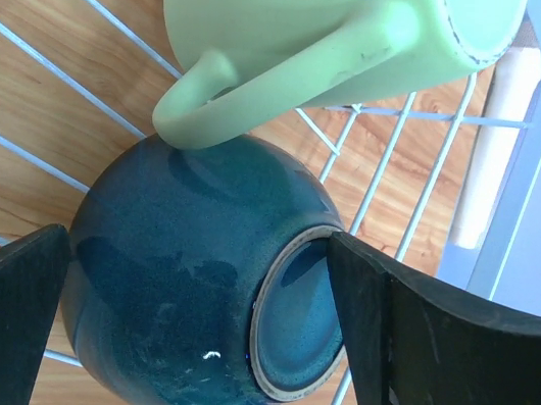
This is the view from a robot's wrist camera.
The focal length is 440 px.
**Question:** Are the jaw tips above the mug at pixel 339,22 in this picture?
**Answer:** no

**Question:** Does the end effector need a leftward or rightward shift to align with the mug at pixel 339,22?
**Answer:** right

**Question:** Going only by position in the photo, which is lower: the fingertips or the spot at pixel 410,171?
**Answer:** the fingertips

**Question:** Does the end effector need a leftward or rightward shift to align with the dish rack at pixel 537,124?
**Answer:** right

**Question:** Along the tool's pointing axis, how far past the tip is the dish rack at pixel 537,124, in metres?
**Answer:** approx. 0.068 m

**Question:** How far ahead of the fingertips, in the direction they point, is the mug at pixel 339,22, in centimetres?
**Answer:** approx. 2.2 cm

